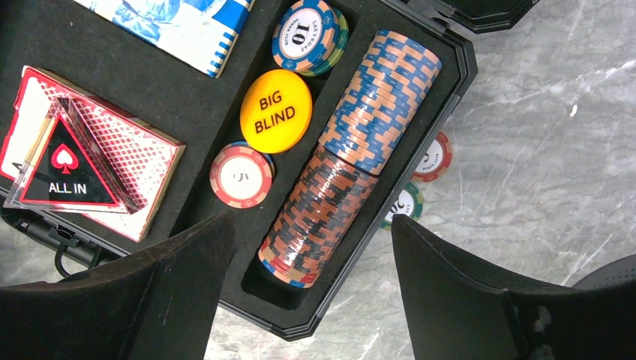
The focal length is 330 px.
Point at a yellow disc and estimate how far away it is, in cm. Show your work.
Position in the image: (277, 108)
Opposite edges: (266, 153), (286, 70)
Size in pixels = sqrt((286 - 266)^2 + (153 - 70)^2) = 85 px
Physical size: about 4.8 cm
Distance = focal length * physical size / size in pixels = 330 * 4.8 / 85 = 18.6 cm
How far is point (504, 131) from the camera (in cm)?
22.9
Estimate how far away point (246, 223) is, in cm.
21.5
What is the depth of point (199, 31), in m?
0.16
